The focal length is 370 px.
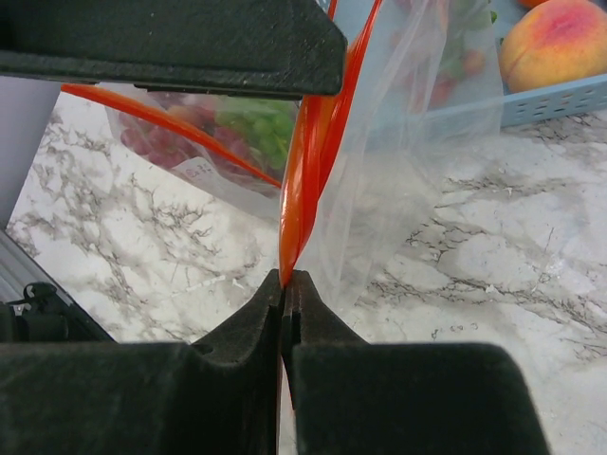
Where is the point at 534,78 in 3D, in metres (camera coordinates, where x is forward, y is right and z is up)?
(0.282, 0.175, 0.115)

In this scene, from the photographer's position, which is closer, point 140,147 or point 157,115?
point 157,115

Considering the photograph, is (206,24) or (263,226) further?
(263,226)

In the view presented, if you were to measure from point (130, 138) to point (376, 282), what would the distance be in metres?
0.277

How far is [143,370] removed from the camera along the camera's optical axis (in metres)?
0.033

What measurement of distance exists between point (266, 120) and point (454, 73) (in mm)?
182

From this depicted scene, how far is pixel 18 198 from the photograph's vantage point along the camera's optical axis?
66.2 cm

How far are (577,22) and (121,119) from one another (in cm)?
37.6

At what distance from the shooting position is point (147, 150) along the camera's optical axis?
1.145 feet

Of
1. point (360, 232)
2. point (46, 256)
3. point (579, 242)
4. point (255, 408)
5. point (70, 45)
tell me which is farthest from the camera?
point (46, 256)

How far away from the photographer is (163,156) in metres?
0.349

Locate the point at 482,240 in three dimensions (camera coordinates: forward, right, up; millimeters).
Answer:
(342, 163, -10)

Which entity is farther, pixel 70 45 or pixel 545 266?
pixel 545 266

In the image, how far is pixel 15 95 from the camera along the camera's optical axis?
0.618 m

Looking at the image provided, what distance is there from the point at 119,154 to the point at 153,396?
60.5 cm

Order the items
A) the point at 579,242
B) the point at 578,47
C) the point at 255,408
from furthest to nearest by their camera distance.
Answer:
the point at 579,242 → the point at 578,47 → the point at 255,408

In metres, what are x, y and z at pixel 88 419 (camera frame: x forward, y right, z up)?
(0.030, -0.018, -0.016)

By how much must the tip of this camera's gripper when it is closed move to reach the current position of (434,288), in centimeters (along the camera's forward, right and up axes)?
(20.6, 13.0, -3.8)

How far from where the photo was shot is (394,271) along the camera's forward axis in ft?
1.224

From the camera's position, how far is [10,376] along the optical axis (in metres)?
0.032

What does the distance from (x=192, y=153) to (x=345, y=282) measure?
0.653 ft

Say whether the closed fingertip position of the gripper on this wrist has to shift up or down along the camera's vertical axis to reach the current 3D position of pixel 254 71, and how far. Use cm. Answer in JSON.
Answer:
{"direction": "up", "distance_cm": 5.2}

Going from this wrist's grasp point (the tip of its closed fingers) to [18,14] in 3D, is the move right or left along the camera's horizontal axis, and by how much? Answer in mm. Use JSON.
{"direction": "left", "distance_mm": 51}

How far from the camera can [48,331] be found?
535 mm

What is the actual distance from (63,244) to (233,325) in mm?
631

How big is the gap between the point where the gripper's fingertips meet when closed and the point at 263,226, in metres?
0.297

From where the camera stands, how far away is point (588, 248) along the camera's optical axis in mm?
307
